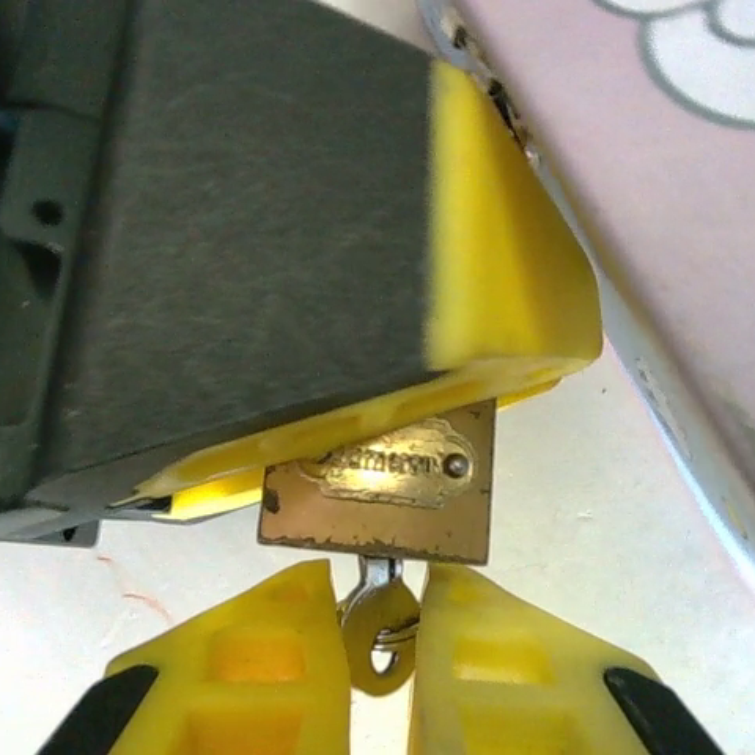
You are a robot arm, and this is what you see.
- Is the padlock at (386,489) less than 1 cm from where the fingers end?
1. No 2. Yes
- 1
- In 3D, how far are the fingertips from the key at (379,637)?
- 12 mm.
